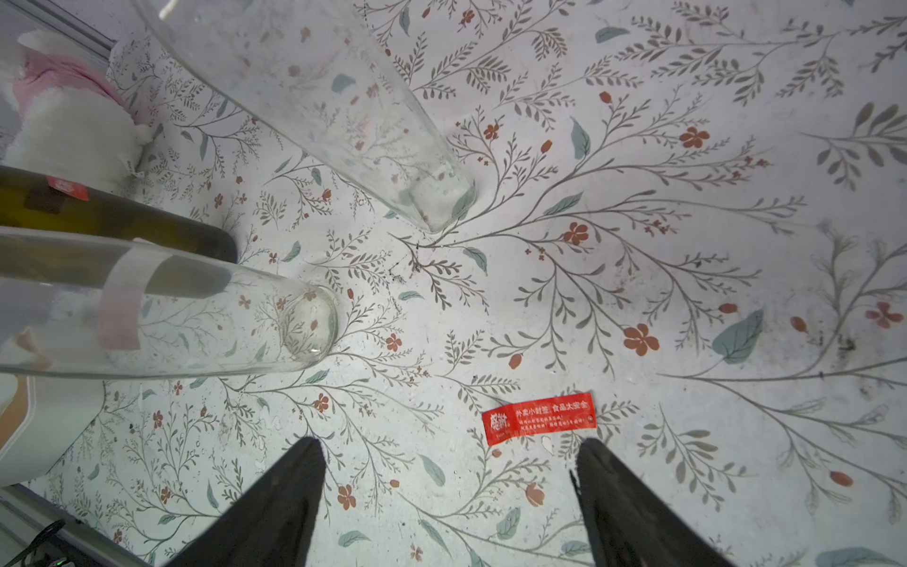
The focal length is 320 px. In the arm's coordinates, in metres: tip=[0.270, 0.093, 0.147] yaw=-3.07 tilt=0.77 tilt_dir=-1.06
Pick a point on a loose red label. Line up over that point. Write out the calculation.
Loose red label: pixel (540, 416)
Where the gripper would land: (529, 398)
Gap right in the image ≈ 0.007 m
Gap up in the image ≈ -0.012 m
Image right, in the arm's axes = (cos(yaw), sin(yaw)) = (cos(-3.07), sin(-3.07)) = (-0.997, -0.072)
Image up, in the arm's axes = (-sin(yaw), cos(yaw)) = (0.072, -0.997)
Move = gap right · image right + gap up · image up = 0.007 · (-0.997, -0.072) + (-0.012) · (0.072, -0.997) = (-0.008, 0.011) m
New position = tip + move = (0.270, 0.093) + (-0.008, 0.011) = (0.262, 0.104) m
Distance to move = √((-0.008)² + 0.011²) = 0.014 m
Lined up before moving (within 0.02 m)? 0.014 < 0.02, so yes
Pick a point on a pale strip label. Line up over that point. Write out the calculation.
Pale strip label: pixel (121, 304)
Where the gripper would land: (529, 398)
Gap right in the image ≈ -0.182 m
Gap up in the image ≈ 0.051 m
Image right, in the arm's axes = (cos(yaw), sin(yaw)) = (cos(-3.07), sin(-3.07)) = (-0.997, -0.072)
Image up, in the arm's axes = (-sin(yaw), cos(yaw)) = (0.072, -0.997)
Move = gap right · image right + gap up · image up = -0.182 · (-0.997, -0.072) + 0.051 · (0.072, -0.997) = (0.185, -0.038) m
New position = tip + move = (0.270, 0.093) + (0.185, -0.038) = (0.455, 0.055) m
Distance to move = √(0.185² + (-0.038)²) = 0.189 m
Lined up before moving (within 0.02 m)? 0.189 ≥ 0.02, so no
